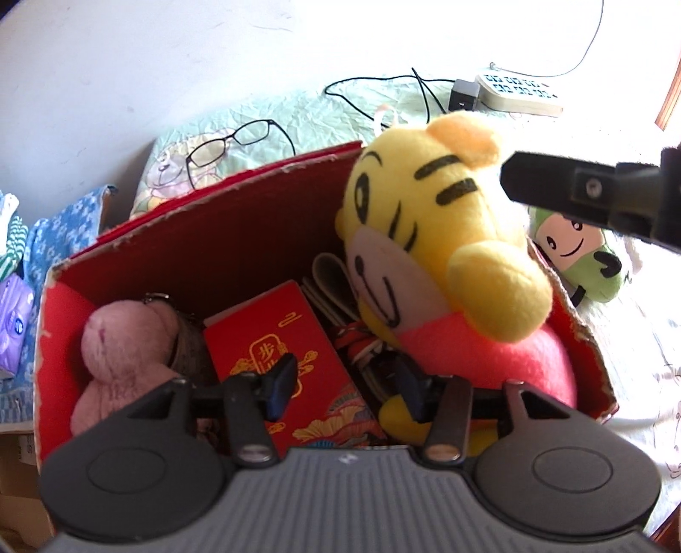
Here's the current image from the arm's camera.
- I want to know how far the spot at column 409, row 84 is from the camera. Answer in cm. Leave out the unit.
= 51.8
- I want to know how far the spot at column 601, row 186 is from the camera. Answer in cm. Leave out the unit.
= 6.4
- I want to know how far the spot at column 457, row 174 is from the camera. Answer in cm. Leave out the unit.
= 12.4
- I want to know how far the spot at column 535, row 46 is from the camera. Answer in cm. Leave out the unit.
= 51.0
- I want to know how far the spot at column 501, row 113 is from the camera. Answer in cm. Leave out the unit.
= 45.4
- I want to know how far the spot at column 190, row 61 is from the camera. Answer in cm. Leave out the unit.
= 42.3
